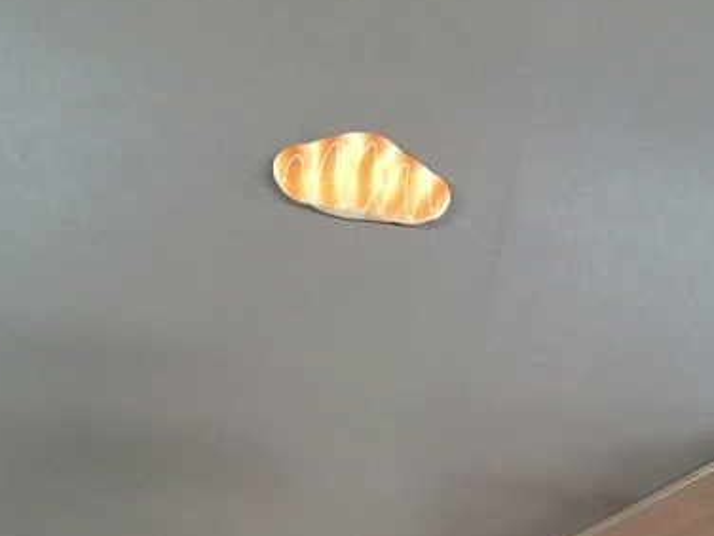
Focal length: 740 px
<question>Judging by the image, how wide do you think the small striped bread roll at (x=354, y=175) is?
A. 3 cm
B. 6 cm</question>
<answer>B</answer>
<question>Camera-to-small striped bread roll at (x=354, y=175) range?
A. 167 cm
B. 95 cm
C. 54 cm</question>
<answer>C</answer>
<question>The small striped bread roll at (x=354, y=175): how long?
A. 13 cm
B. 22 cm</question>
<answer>A</answer>
